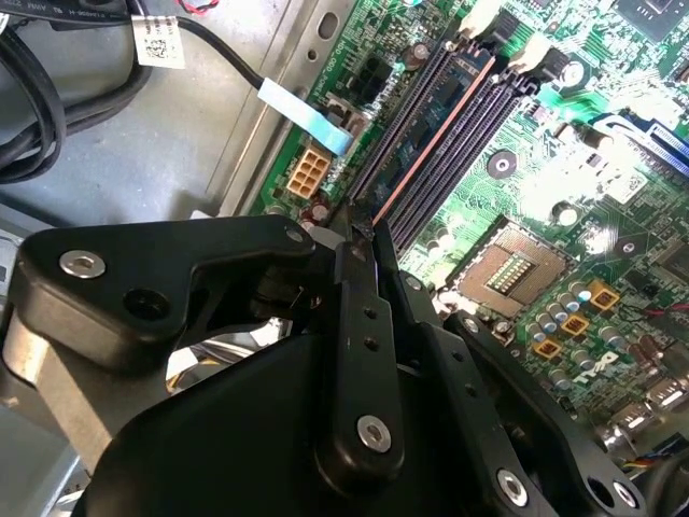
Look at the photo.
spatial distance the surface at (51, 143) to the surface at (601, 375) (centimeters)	28.4
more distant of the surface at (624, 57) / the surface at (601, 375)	surface at (601, 375)
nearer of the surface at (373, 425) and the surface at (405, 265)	surface at (373, 425)
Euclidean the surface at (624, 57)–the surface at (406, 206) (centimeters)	9.4
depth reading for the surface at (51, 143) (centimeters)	15.9
